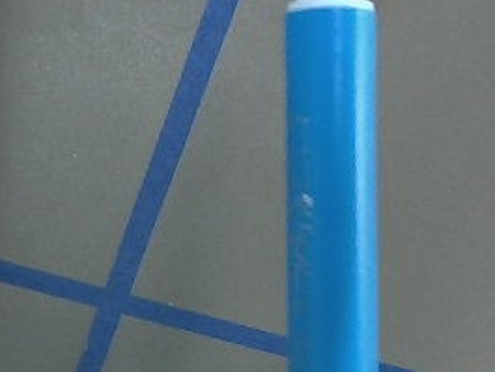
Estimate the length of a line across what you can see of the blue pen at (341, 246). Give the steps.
True span ≈ 1.3 cm
Edges: (287, 247), (375, 246)
Span in the image = √((375 - 287)² + (247 - 246)²) = 88 px
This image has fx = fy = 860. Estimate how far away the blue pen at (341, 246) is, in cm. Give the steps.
Distance from the camera = focal length · true span / span in the image = 860 · 1.3 / 88 = 12.7 cm
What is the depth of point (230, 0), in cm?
29.6
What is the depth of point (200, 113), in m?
0.313
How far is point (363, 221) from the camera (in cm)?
12.4
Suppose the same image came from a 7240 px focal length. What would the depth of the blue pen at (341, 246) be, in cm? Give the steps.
Distance from the camera = focal length · true span / span in the image = 7240 · 1.3 / 88 = 107.0 cm
